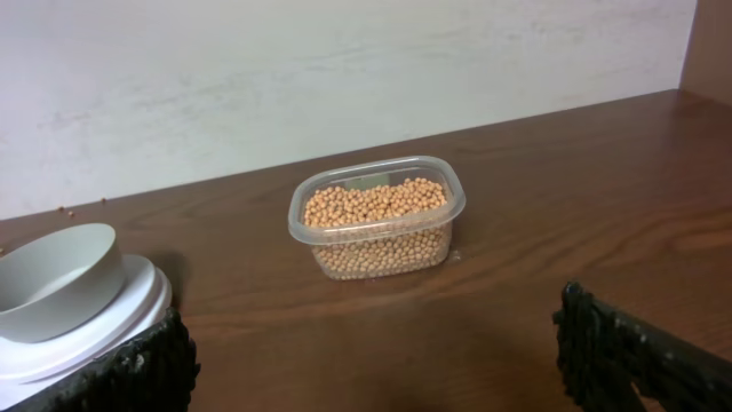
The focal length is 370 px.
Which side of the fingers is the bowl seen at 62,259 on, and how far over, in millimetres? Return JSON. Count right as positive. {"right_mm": -303}
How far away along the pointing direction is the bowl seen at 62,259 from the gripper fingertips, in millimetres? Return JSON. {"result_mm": 238}
